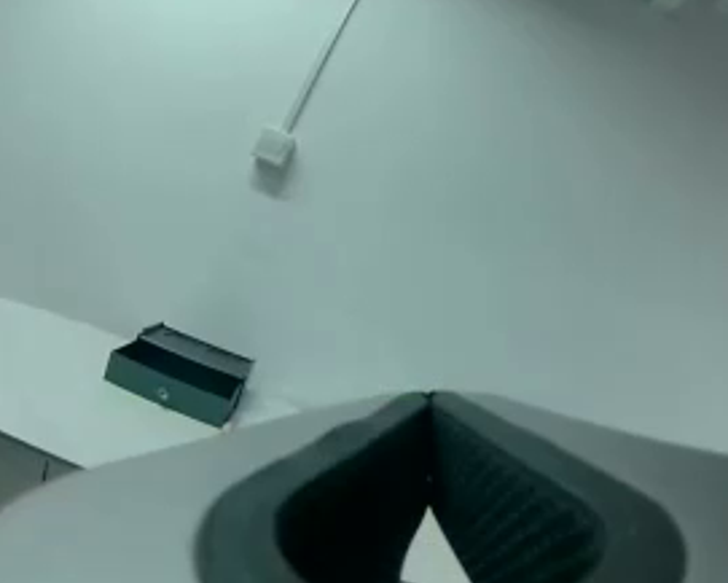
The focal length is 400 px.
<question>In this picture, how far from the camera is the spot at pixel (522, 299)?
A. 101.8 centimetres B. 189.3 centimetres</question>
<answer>A</answer>
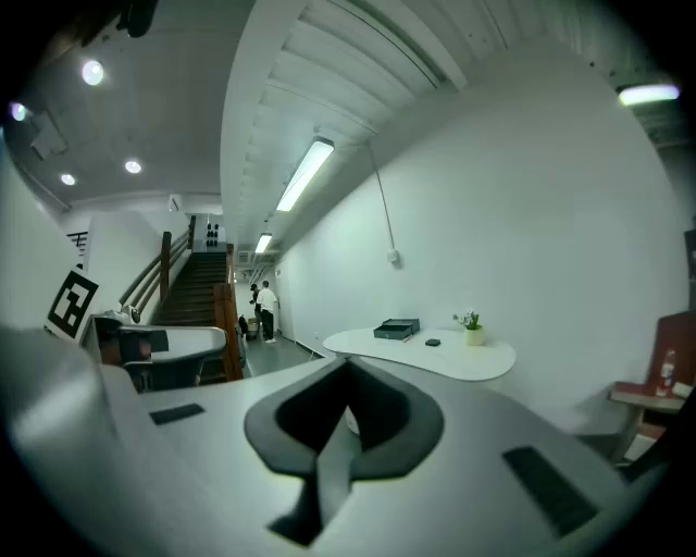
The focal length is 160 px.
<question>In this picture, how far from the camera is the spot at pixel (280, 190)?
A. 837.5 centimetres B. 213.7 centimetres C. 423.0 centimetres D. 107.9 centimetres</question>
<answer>B</answer>
